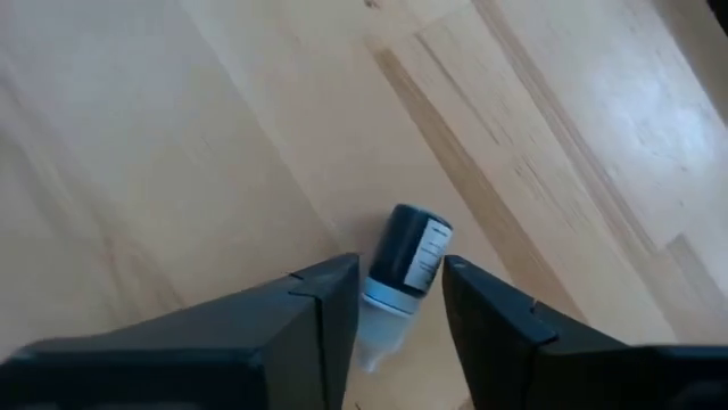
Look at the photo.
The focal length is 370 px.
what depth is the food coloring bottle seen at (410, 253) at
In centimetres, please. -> 9.4 centimetres
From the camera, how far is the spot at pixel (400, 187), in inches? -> 4.3 inches
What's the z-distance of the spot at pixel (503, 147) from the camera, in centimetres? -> 11.8 centimetres
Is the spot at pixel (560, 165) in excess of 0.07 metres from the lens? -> yes
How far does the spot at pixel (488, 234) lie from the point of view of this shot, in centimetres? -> 11.6 centimetres
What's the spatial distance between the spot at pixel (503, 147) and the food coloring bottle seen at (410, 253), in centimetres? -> 5.0 centimetres
